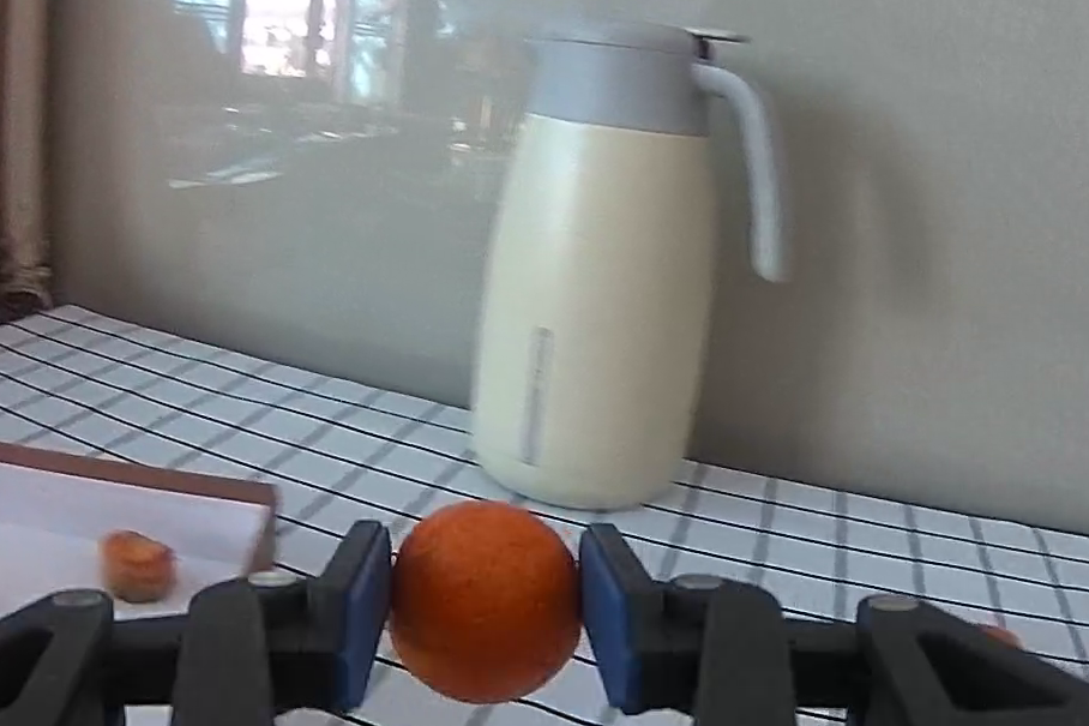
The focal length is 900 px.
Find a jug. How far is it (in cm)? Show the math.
Pixel: (597, 299)
Endpoints: (588, 507), (683, 31)
Span in the image = √((683 − 588)² + (507 − 31)²) = 485 px
Actual span ≈ 26.8 cm
Depth = focal length × actual span / span in the image = 900 × 26.8 / 485 = 49.7 cm
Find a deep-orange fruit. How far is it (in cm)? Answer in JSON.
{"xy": [483, 618], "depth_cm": 12.3}
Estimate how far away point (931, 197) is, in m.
0.53
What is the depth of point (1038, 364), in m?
0.52
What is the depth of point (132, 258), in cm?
77.3
